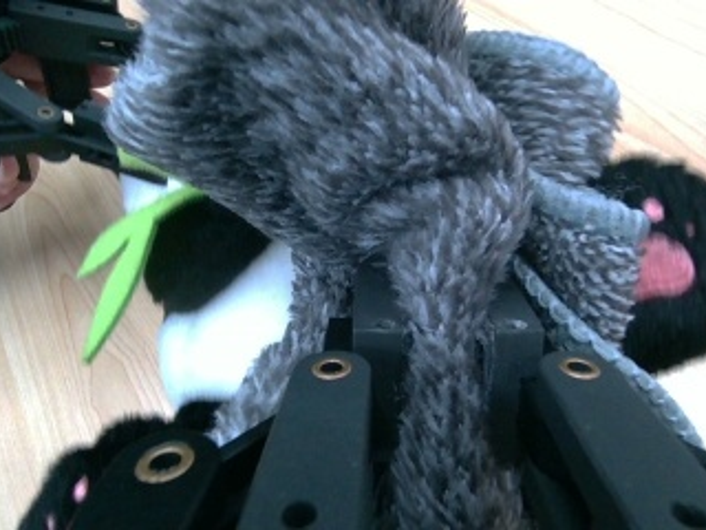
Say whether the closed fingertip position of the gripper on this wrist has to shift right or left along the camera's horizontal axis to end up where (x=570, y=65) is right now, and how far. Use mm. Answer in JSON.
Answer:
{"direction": "right", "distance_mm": 32}

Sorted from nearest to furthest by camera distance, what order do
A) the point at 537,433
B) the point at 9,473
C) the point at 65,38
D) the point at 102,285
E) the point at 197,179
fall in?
the point at 537,433, the point at 197,179, the point at 65,38, the point at 9,473, the point at 102,285

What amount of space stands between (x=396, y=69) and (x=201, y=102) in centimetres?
3.3

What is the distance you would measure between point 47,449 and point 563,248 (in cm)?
26.1

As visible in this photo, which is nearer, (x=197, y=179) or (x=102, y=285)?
(x=197, y=179)

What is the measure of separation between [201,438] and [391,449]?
0.031 m

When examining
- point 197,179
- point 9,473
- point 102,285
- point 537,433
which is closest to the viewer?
point 537,433

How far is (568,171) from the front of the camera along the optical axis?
0.108 metres

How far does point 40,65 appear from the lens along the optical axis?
0.727 ft

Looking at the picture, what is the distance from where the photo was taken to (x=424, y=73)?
0.255 feet

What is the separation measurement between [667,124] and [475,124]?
0.193 m

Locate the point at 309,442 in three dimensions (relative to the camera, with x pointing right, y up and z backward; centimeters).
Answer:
(-0.5, -2.1, -5.7)

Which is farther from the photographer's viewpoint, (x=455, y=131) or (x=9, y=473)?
(x=9, y=473)

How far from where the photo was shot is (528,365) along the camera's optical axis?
0.075 metres

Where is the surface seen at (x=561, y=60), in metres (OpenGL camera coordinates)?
(0.047, 0.046, -0.104)

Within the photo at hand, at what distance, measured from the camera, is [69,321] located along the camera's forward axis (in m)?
0.278

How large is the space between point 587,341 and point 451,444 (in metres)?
0.033

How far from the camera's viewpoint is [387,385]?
0.259ft

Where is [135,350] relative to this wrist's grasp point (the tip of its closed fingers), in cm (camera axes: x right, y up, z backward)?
(-12.8, -3.7, -14.3)

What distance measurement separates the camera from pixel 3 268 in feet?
1.039

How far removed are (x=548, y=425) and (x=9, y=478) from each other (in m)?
0.276

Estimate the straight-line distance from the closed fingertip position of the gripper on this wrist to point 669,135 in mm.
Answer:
179

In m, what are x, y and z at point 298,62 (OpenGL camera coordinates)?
(-0.009, 0.033, -0.079)

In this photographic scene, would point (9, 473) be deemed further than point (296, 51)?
Yes

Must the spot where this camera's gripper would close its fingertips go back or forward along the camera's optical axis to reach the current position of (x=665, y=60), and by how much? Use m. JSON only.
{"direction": "forward", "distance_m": 0.121}

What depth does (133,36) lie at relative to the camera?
8.65 inches

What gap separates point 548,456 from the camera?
6.6cm
